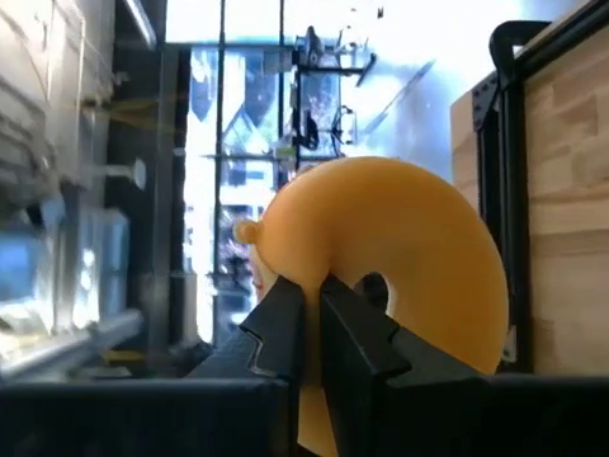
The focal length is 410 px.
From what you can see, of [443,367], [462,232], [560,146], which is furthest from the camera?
[560,146]

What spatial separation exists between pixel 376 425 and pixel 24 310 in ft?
11.761

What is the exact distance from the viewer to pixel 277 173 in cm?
443.5

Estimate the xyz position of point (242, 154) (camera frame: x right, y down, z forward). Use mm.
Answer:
(-667, -797, 4401)

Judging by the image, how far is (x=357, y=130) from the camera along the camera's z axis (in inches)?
178.75

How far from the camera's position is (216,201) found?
433.9 centimetres

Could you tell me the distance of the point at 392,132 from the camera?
353.2 cm

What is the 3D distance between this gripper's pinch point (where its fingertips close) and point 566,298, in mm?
417

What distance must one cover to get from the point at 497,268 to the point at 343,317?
0.065m

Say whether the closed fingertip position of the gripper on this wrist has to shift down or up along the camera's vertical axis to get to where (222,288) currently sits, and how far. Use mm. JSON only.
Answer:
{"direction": "down", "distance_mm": 613}

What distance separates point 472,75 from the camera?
7.425 ft

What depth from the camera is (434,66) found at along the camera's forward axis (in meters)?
2.748

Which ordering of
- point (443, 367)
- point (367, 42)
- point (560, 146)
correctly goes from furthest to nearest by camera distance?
point (367, 42), point (560, 146), point (443, 367)

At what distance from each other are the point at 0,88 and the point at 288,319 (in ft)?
11.712

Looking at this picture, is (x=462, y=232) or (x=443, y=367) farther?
(x=462, y=232)

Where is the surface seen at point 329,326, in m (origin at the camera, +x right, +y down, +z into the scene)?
(0.005, 0.021, 0.087)

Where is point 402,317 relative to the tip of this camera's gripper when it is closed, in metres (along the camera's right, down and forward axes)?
(0.025, 0.007, 0.010)

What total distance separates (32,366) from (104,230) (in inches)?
73.08

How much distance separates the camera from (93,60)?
3.997 metres

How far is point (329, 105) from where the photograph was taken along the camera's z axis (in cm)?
452.8

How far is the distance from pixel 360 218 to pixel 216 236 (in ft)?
14.154

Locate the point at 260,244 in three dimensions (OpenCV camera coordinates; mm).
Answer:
(-12, 4, 111)

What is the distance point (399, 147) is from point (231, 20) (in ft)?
8.258

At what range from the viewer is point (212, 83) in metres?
4.422

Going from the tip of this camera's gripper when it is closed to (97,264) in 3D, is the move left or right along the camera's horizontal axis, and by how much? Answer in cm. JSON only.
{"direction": "left", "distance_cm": 188.7}

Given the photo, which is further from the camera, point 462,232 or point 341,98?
point 341,98
